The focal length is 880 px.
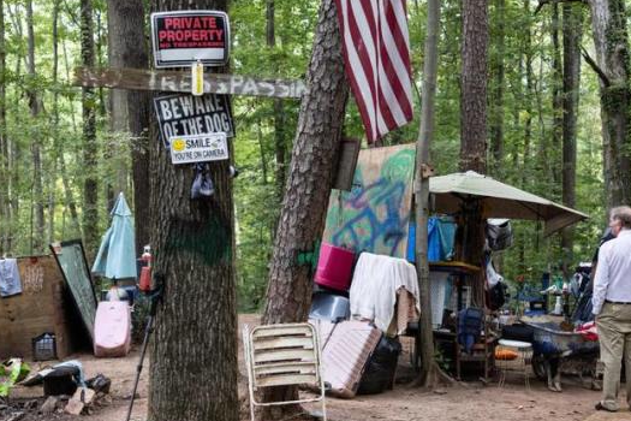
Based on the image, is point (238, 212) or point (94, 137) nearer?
point (94, 137)

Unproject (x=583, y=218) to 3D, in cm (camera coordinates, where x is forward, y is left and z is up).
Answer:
(1192, -362, -11)

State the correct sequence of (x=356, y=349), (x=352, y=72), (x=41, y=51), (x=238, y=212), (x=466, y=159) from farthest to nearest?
(x=41, y=51)
(x=238, y=212)
(x=466, y=159)
(x=356, y=349)
(x=352, y=72)

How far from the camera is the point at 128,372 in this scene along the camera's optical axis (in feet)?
36.1

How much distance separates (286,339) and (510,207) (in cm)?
563

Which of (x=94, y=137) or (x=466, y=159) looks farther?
(x=94, y=137)

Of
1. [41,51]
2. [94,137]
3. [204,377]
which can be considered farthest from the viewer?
[41,51]

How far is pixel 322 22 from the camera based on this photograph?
7.75 m

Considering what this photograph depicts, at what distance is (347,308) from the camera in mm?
10252

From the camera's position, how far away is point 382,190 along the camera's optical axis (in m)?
10.8

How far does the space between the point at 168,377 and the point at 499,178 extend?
1675 cm

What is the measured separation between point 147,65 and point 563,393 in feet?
24.9

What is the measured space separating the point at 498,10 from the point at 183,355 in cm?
1892

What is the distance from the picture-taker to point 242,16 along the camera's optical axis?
20839 mm

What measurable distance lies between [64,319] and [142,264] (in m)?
1.40

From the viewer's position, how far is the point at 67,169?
20584 millimetres

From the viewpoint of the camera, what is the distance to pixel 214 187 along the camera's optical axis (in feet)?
15.5

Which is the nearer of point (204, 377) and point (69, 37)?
point (204, 377)

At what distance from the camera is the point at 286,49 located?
1927 centimetres

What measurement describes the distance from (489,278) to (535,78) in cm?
1630

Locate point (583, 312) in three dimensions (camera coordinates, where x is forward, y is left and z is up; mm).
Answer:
(12924, -3936, -1495)

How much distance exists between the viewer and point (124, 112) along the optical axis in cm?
1644

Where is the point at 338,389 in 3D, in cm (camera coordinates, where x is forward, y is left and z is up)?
(901, -23, -184)
